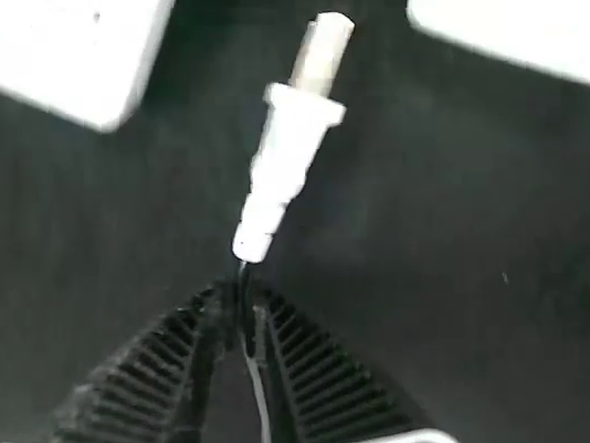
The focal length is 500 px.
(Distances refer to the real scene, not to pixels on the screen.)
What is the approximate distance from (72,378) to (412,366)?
0.360 feet

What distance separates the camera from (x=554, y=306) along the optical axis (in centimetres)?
14.1

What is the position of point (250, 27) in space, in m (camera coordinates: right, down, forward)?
(-0.010, -0.043, 0.112)

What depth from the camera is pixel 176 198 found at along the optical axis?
0.430 ft

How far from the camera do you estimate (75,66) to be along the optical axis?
10.8 cm

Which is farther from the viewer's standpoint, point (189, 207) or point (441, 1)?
point (189, 207)

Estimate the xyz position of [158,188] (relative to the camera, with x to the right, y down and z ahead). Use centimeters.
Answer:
(-3.6, -0.9, 13.0)

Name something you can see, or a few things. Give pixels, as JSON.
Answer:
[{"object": "white two-prong plug", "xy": [290, 139]}]

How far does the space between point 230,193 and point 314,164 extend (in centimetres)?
2.3

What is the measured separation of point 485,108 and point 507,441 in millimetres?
113

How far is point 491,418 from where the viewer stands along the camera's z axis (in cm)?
16.0

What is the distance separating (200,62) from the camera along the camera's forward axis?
0.12 m

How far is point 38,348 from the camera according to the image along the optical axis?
15.6 cm

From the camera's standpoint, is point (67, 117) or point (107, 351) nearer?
point (67, 117)

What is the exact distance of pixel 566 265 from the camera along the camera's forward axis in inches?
5.34

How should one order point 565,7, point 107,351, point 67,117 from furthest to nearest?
point 107,351
point 67,117
point 565,7

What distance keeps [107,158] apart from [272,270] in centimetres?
5.2

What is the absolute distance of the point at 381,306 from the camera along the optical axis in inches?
5.63
